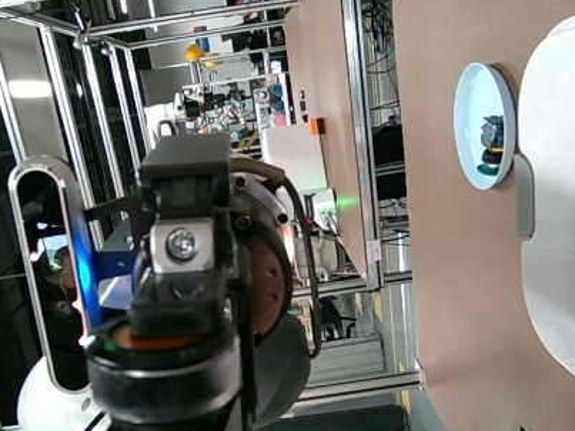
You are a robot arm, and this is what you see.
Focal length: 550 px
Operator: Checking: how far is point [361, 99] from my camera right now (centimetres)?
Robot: The camera is 197.0cm from point [361, 99].
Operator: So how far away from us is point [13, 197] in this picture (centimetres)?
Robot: Roughly 27.4cm.
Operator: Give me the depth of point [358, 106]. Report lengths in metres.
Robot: About 1.978m.
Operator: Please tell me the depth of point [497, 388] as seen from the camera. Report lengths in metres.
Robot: Approximately 0.924m.
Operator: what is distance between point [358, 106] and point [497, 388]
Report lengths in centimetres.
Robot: ~125.7cm
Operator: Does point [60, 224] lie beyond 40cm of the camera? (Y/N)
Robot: N
